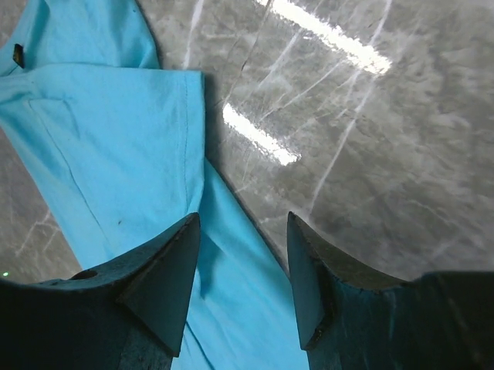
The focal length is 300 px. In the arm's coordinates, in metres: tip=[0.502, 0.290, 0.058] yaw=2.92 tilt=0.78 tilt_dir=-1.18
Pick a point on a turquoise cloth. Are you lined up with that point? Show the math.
Turquoise cloth: pixel (103, 127)
Spot straight below the gripper: (275, 200)
Error right in the image: about -0.142 m
Error up in the image: about 0.038 m
Image right, in the arm's axes = (cos(yaw), sin(yaw)) = (cos(2.92), sin(2.92)) = (-0.976, 0.220)
Image up, in the arm's axes = (-sin(yaw), cos(yaw)) = (-0.220, -0.976)
Move = error right * image right + error up * image up = -0.142 * (-0.976, 0.220) + 0.038 * (-0.220, -0.976) = (0.130, -0.068) m
Goal = tip + move = (0.502, 0.290) + (0.130, -0.068) = (0.632, 0.222) m
Length of the move = sqrt(0.130^2 + (-0.068)^2) = 0.147 m
Lined up (within 0.02 m)? 0.147 >= 0.02, so no
